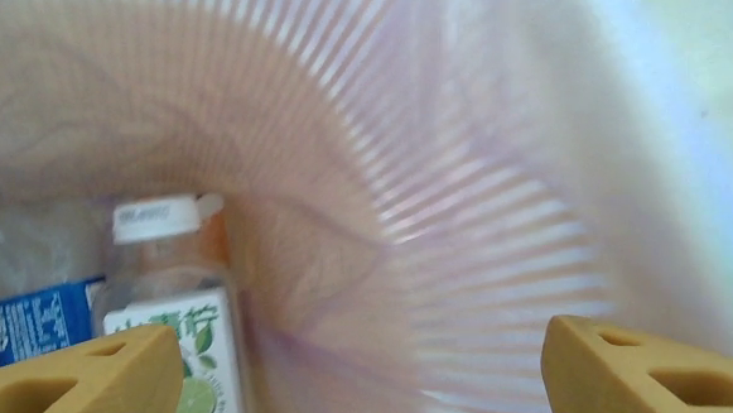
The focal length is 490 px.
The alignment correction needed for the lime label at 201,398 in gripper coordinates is 75 millimetres left and 133 millimetres down.
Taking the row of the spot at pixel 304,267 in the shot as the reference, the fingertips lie below it.
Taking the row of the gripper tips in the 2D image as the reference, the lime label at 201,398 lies below it.
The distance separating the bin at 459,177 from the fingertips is 76 millimetres.
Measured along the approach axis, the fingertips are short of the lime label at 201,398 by 91 millimetres.
